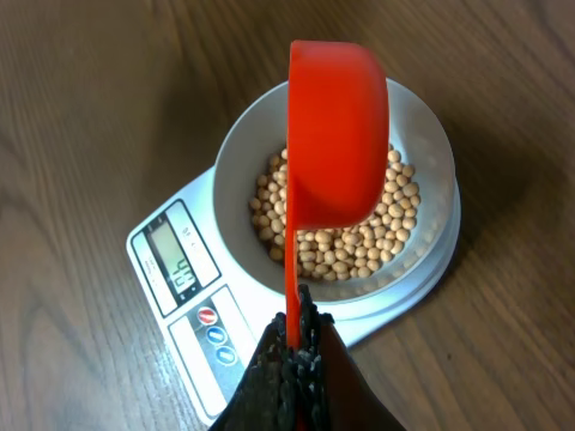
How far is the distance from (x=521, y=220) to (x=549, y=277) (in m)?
0.036

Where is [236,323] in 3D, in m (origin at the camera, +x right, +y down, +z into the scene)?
(-0.032, 0.069, 0.249)

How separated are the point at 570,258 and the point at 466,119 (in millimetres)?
106

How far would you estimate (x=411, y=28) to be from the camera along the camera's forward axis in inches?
11.31

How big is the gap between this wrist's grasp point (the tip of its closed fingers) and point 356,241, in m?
0.124

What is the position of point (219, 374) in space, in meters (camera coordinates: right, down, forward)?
(-0.043, 0.101, 0.248)

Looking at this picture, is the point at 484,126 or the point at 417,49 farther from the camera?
the point at 417,49

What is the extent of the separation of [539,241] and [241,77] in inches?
9.67

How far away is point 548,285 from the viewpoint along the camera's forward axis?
22.4cm

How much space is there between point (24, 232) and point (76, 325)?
0.344 feet

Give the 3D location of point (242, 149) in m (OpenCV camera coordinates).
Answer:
(-0.025, -0.037, 0.216)

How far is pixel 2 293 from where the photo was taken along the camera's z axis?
0.336 metres

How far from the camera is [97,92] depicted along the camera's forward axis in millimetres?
361

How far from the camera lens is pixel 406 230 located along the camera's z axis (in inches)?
8.23

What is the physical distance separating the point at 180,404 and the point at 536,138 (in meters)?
0.295

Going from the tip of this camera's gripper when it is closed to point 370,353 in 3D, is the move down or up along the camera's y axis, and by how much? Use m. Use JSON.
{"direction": "down", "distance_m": 0.052}

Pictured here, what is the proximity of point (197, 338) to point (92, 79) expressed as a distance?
10.52 inches

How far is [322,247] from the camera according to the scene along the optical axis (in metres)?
0.214

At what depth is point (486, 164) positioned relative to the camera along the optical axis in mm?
249

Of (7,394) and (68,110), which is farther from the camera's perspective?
(68,110)

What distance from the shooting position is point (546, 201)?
0.769 ft

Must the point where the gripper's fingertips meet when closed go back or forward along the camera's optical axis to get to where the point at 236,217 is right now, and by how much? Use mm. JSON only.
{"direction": "forward", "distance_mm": 120}

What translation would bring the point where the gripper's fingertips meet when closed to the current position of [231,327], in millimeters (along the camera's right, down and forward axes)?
(-36, 38, 155)

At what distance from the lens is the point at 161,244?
0.925 feet

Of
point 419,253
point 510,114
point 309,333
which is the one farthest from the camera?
point 510,114

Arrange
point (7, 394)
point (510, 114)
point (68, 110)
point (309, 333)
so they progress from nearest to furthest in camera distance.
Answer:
point (309, 333) < point (510, 114) < point (7, 394) < point (68, 110)

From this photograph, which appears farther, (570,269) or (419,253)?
(570,269)
